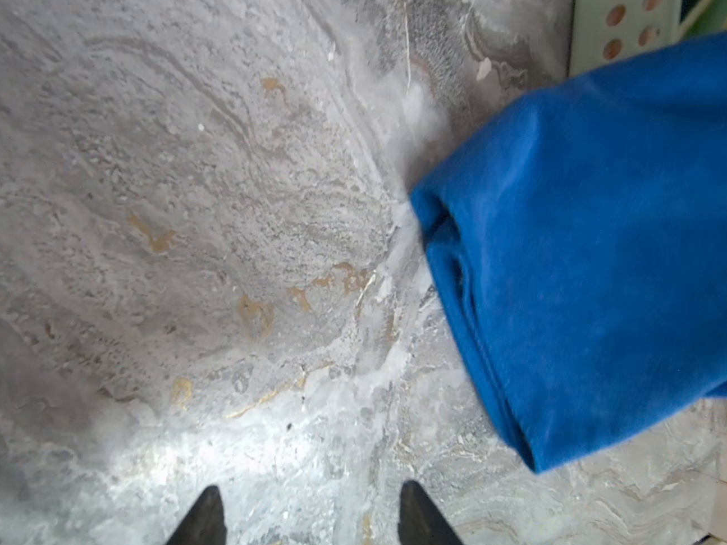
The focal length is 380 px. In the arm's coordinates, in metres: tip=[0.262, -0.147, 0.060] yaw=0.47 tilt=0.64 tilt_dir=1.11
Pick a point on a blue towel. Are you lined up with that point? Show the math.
Blue towel: pixel (645, 246)
Where the gripper would land if it went straight down: (237, 428)
Offset right in the image ≈ 0.163 m
Offset up in the image ≈ 0.061 m
Image right, in the arm's axes = (cos(yaw), sin(yaw)) = (cos(0.47), sin(0.47)) = (0.892, 0.453)
Image up, in the arm's axes = (-sin(yaw), cos(yaw)) = (-0.453, 0.892)
Move = offset right × image right + offset up × image up = 0.163 × (0.892, 0.453) + 0.061 × (-0.453, 0.892) = (0.118, 0.128) m
Goal = tip + move = (0.262, -0.147) + (0.118, 0.128) = (0.380, -0.019) m
Length of the move = √(0.118² + 0.128²) = 0.174 m
Lined up (within 0.02 m)? 0.174 ≥ 0.02, so no
